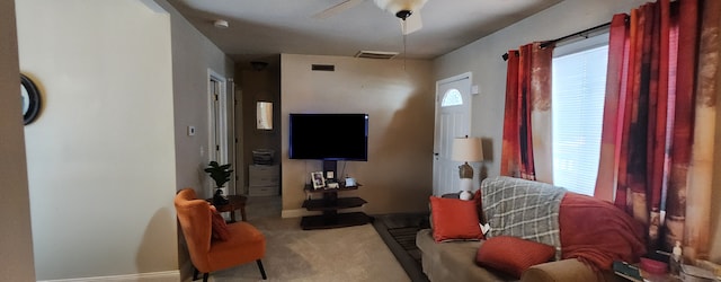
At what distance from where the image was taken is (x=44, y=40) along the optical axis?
2.28m

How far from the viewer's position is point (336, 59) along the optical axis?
4.29 m

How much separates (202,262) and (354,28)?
2497 millimetres

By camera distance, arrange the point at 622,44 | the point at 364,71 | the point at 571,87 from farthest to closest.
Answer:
the point at 364,71
the point at 571,87
the point at 622,44

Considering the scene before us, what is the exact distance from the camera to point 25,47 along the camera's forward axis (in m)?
2.26

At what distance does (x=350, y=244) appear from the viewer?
3422 millimetres

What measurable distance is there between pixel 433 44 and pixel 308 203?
2.61 m

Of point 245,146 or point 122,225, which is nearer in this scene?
point 122,225

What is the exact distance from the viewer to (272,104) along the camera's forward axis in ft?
18.8

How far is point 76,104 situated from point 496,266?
3271 mm

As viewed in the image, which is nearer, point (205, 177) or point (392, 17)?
point (392, 17)

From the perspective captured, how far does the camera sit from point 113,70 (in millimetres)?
2363

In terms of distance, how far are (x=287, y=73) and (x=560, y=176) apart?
11.0 feet

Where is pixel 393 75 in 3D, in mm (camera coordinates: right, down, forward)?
(492, -975, 4484)

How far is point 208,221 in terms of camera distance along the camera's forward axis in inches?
90.8

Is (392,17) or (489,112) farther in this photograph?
(489,112)

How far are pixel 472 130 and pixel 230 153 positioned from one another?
3.75 metres

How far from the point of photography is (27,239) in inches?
36.9

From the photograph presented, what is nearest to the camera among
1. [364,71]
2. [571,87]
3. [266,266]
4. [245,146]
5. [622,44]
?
[622,44]

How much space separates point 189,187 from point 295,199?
1.68 m

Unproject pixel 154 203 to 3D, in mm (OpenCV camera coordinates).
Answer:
(-1694, 515, 2496)

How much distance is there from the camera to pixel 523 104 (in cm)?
262

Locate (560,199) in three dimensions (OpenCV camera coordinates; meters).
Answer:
(1.40, 0.41, 2.12)
